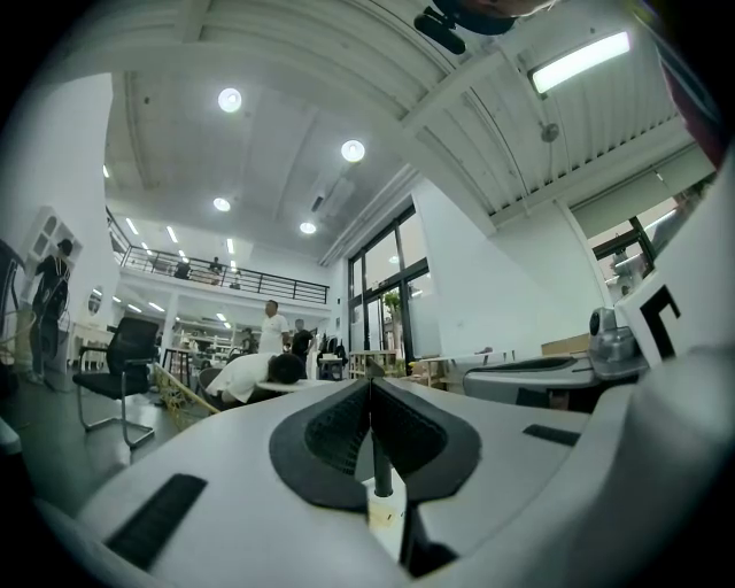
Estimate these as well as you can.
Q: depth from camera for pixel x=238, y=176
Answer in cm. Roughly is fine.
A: It's 332 cm away.
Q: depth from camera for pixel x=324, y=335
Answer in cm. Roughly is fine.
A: It's 517 cm away.
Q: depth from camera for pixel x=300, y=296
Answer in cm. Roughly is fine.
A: It's 542 cm away.
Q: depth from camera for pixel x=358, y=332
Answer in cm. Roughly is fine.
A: It's 496 cm away.
